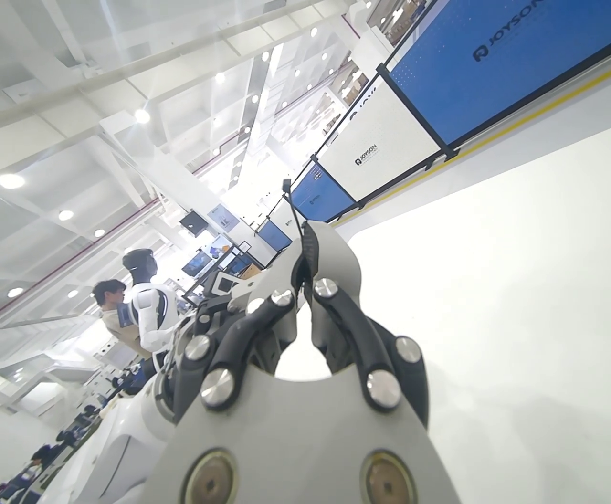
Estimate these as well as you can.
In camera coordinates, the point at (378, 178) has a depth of 2.85 m.
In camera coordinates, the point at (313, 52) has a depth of 7.08 m.
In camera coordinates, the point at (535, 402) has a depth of 0.16 m.
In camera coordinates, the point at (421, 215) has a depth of 0.50 m.
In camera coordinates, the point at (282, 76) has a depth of 6.57 m.
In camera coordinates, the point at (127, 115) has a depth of 4.24 m.
